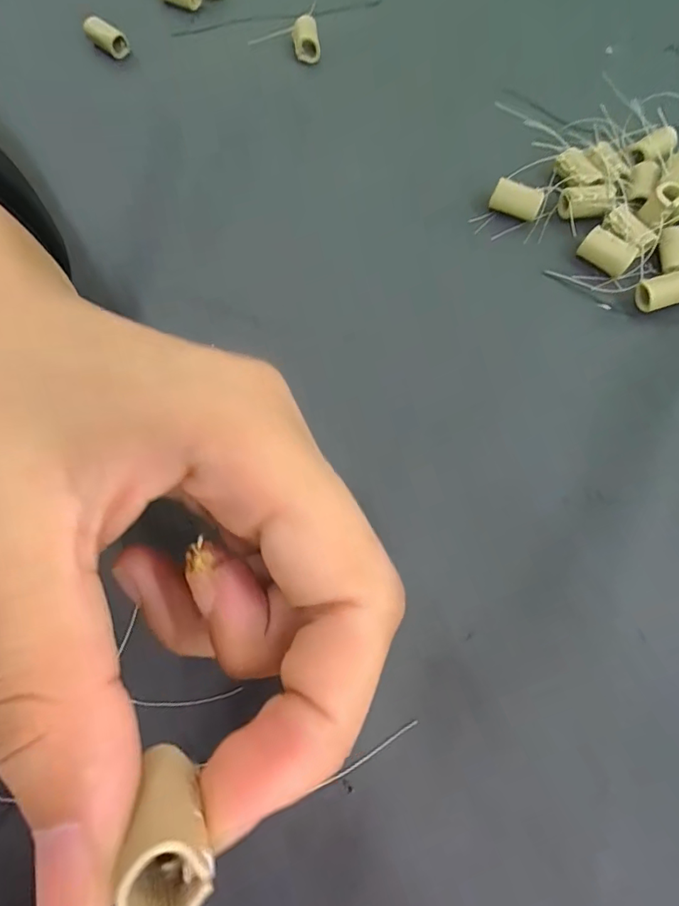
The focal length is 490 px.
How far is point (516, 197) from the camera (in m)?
0.20
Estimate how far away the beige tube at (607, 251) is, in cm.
19.7
